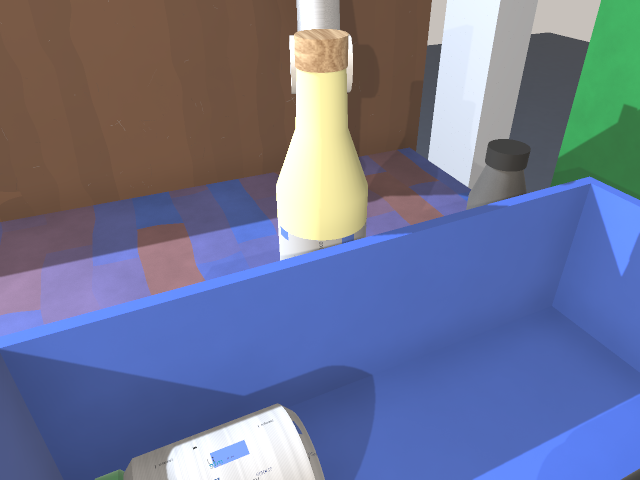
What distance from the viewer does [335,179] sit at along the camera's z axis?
298 mm

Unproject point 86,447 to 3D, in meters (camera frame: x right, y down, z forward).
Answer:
(-0.132, 0.117, 0.282)

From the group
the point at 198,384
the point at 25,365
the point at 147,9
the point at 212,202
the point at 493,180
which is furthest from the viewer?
the point at 212,202

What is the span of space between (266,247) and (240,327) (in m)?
0.230

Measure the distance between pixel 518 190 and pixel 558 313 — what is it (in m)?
0.124

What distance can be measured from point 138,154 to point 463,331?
412 millimetres

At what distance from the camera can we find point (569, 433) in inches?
12.76

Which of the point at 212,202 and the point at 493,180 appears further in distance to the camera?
the point at 212,202

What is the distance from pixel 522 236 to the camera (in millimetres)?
361

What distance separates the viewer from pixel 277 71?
596mm

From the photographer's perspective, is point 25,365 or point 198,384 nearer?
point 25,365

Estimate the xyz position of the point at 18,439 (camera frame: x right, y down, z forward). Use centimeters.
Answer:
(-13.5, 9.0, 22.4)

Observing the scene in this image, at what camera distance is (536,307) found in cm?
42.0

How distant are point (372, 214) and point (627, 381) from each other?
29.4cm

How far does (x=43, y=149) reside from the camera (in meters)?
0.539

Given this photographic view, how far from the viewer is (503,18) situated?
126.1cm

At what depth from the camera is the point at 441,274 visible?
1.125 feet

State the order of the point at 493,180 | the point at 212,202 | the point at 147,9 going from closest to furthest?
the point at 493,180 < the point at 147,9 < the point at 212,202

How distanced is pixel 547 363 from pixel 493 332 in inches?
1.79

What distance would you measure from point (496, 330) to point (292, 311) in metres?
0.193

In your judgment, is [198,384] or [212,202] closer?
[198,384]

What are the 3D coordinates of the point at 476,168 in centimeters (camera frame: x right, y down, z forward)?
(46.6, -21.3, 148.7)

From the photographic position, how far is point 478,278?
364mm
